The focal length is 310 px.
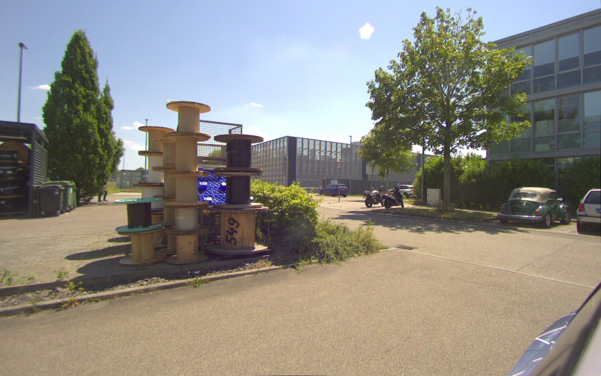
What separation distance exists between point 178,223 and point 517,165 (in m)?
18.5

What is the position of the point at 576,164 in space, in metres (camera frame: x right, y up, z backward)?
(14.42, 0.97, -15.98)

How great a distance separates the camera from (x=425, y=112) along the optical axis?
49.0ft

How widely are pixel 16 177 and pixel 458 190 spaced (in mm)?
22564

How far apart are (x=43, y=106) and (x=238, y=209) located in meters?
17.3

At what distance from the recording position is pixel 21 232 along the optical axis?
28.1 ft

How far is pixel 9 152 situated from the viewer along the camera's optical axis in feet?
40.0

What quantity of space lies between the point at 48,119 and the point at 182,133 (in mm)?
15427

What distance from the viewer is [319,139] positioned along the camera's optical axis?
5413 cm

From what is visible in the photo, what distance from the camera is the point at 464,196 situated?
62.4ft

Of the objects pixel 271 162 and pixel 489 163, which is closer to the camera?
pixel 489 163

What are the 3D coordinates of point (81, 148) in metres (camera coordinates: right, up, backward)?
(-11.23, 1.82, -16.26)

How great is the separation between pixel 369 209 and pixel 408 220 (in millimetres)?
4245

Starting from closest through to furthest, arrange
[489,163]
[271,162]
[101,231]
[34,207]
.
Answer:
[101,231] < [34,207] < [489,163] < [271,162]

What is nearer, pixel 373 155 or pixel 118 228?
pixel 118 228

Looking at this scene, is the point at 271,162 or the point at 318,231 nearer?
the point at 318,231

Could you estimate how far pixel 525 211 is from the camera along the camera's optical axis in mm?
11646

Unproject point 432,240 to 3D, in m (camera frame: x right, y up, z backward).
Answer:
(3.69, -1.46, -8.43)

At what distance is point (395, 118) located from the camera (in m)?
14.3

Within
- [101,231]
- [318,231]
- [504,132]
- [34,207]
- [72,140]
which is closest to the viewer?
[318,231]

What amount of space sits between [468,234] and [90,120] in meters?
18.3

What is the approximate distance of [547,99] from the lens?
1945 centimetres

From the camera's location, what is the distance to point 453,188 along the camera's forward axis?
1958 centimetres
